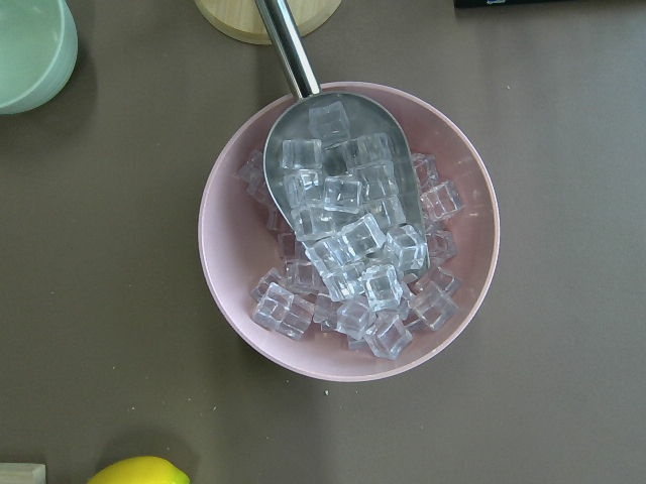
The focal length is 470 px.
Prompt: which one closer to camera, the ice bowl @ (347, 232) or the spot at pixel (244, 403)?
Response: The ice bowl @ (347, 232), it seems.

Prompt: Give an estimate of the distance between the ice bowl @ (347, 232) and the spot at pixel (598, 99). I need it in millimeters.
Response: Approximately 259 mm.

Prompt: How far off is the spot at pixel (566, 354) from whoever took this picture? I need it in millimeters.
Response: Looks like 386 mm.

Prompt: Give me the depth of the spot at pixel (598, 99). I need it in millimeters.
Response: 397 mm or so.

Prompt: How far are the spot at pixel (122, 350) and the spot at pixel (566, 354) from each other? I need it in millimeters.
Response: roughly 380 mm

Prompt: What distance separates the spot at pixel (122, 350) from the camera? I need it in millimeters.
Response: Somewhere near 413 mm.

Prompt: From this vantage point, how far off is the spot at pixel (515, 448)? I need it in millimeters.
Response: 385 mm, roughly.

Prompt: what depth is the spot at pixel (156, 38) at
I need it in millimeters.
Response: 428 mm.

